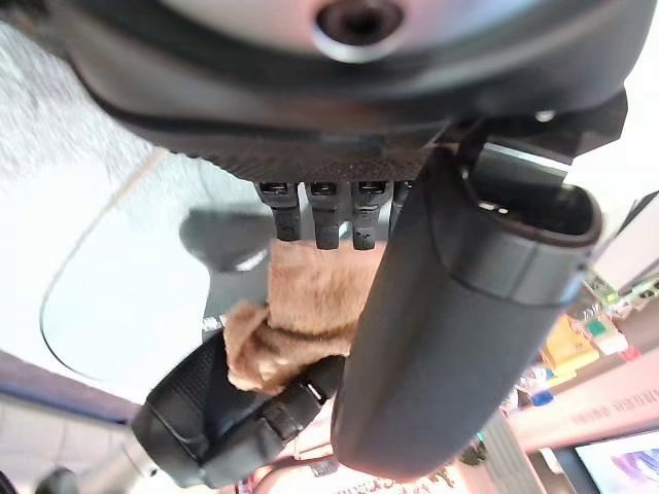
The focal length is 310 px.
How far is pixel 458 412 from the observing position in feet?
0.248

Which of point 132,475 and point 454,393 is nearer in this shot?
point 454,393

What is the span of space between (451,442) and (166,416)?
0.680ft

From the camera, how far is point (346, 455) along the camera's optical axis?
10.3 cm

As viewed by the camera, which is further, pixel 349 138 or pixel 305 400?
pixel 305 400

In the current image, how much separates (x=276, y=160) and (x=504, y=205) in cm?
5.2

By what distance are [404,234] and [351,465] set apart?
8.3 centimetres

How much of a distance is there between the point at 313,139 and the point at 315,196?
0.078 metres

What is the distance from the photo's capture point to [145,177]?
26.5cm

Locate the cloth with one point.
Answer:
[299,320]

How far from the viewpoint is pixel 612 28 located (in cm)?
4.0

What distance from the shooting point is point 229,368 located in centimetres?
21.7

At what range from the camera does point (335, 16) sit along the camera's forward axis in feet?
0.142

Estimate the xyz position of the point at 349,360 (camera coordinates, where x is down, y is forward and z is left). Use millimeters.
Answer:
(31, 97, -1)

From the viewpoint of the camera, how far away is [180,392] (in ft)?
0.718

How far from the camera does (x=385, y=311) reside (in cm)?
7.3

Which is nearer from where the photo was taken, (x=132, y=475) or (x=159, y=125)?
(x=159, y=125)

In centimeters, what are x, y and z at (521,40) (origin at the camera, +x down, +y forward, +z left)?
(-2.9, 4.1, -2.3)
